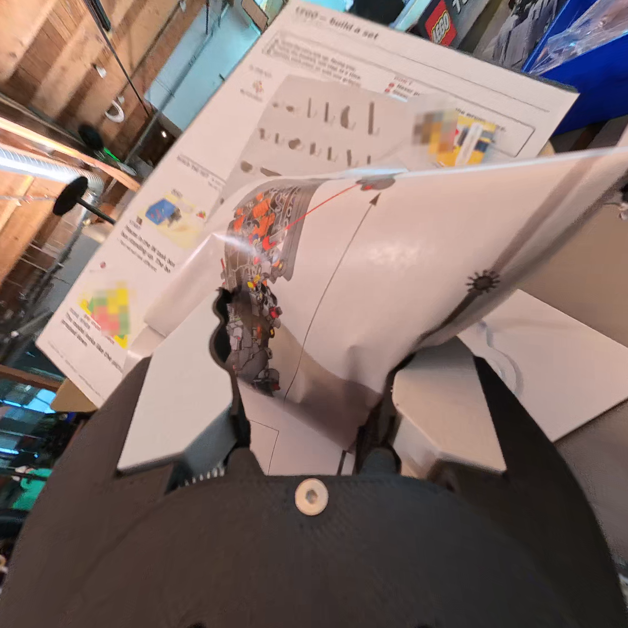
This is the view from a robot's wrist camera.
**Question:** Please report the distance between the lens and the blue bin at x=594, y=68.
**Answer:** 31.1 cm

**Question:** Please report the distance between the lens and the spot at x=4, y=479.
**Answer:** 331.2 cm

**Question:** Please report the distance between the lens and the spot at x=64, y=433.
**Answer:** 390.7 cm

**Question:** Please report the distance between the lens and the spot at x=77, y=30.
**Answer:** 350.9 cm

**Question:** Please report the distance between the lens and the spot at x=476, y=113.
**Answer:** 21.3 cm

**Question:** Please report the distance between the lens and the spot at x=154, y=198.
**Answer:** 25.2 cm

